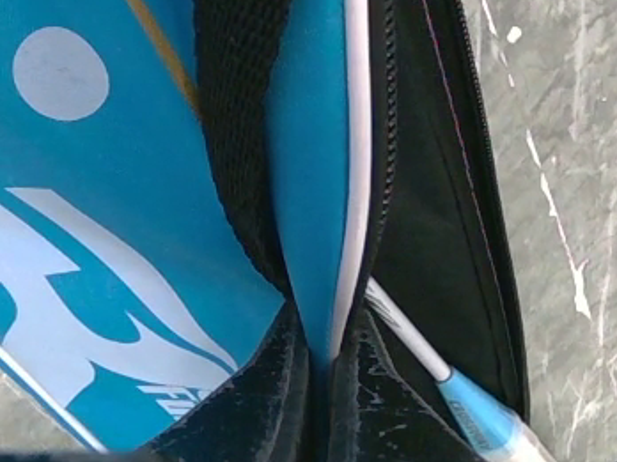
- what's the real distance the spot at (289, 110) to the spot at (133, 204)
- 15 cm
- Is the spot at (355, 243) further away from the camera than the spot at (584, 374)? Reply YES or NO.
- NO
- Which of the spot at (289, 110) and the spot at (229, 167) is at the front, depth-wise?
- The spot at (289, 110)
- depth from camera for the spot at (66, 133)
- 25 cm
